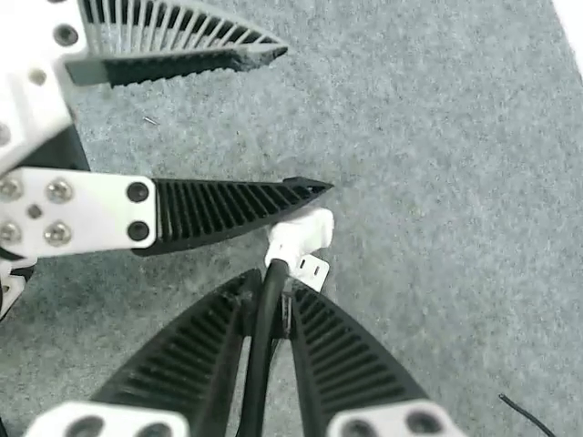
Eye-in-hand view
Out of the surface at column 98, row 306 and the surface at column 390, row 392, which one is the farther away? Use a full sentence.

Given the surface at column 98, row 306 and the surface at column 390, row 392, the farther one from the lens is the surface at column 98, row 306.

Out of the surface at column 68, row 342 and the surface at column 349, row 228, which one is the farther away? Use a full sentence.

Given the surface at column 68, row 342 and the surface at column 349, row 228, the farther one from the lens is the surface at column 349, row 228.

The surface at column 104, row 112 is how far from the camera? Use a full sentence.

Measured from the camera, the surface at column 104, row 112 is 294 millimetres away.

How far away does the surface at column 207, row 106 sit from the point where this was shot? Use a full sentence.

The camera depth at the surface at column 207, row 106 is 310 millimetres.

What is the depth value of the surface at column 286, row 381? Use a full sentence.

The surface at column 286, row 381 lies at roughly 311 millimetres from the camera.

